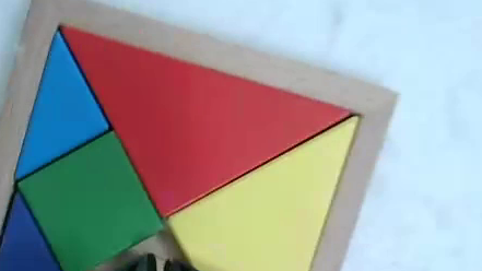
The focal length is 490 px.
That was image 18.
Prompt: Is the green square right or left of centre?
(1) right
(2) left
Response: (2)

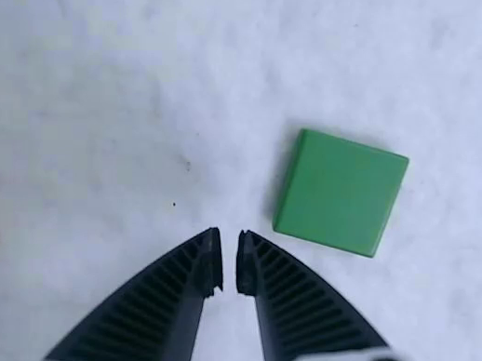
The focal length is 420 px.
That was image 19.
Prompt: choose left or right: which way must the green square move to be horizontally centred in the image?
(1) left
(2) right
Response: (1)

